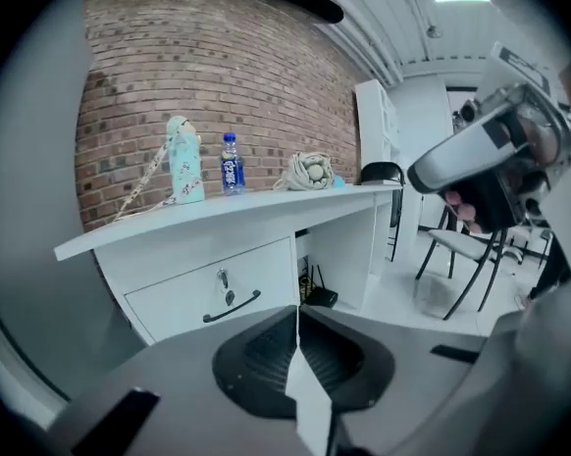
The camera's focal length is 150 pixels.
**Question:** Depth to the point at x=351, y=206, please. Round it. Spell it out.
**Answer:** forty-seven centimetres

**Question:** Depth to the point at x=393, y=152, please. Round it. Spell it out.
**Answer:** one hundred seventy-eight centimetres

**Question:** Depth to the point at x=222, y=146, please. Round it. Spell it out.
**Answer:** sixty-six centimetres

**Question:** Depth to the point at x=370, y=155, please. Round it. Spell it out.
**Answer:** one hundred thirty-two centimetres

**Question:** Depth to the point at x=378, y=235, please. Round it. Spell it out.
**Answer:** ninety-two centimetres

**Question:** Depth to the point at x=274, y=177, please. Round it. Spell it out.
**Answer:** eighty-eight centimetres

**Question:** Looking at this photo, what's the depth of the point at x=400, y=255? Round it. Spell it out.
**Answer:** one hundred twenty-nine centimetres

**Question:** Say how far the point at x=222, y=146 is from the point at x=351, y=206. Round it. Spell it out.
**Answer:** sixty-five centimetres

